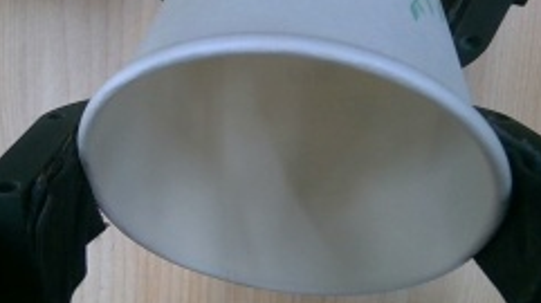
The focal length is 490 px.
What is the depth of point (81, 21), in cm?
21.6
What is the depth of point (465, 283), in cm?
23.5
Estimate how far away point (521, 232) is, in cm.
7.2
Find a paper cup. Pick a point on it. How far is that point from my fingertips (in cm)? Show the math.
Where the fingertips would meet: at (263, 134), depth ~ 11.2 cm
Paper cup: at (295, 160), depth ~ 11.0 cm
Forward = object depth - fingertip depth = 11.0 - 11.2 = -0.2 cm
Right of the fingertips ~ 0.7 cm
Down from the fingertips ~ 0.6 cm
Straight-line distance = sqrt(forward**2 + right**2 + down**2) = sqrt((-0.2)**2 + 0.7**2 + 0.6**2) = 0.9 cm
